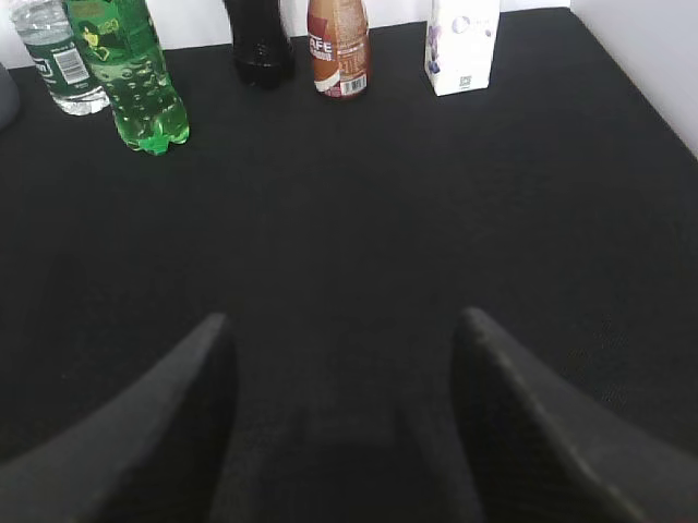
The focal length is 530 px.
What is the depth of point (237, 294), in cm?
37.0
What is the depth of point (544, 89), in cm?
48.2
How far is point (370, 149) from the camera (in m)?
0.452
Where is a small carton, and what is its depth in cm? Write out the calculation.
Pixel: (460, 45)
Edges: (425, 45), (493, 49)
Span in pixels = sqrt((493 - 425)**2 + (49 - 45)**2) = 68 px
Real span ~ 6.0 cm
Depth = focal length * real span / span in pixels = 530 * 6.0 / 68 = 46.8 cm
